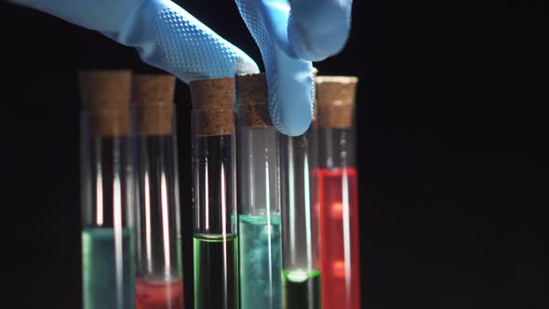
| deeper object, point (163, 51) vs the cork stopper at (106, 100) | Point (163, 51). |
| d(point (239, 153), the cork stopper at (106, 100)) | 67 mm. |
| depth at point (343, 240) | 386 mm. |
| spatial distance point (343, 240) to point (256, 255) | 38 mm. |
